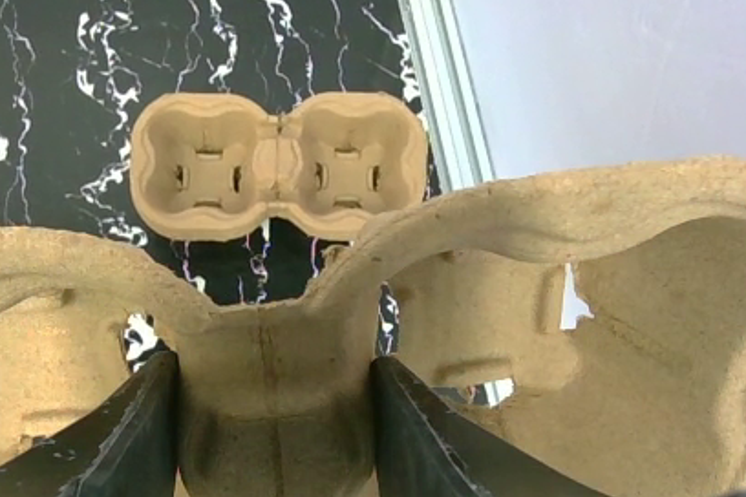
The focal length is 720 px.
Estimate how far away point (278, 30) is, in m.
0.622
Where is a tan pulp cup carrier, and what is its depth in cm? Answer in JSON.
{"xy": [664, 404], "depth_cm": 15.8}
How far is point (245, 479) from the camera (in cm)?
13.1
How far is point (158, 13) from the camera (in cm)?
62.2
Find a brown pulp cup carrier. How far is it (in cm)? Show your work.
Pixel: (216, 163)
Endpoints: (130, 167), (425, 167)
Size in the image = 425 − 130 = 295 px
Physical size ≈ 21.4 cm
Depth = focal length × physical size ÷ size in the image = 720 × 21.4 ÷ 295 = 52.2 cm
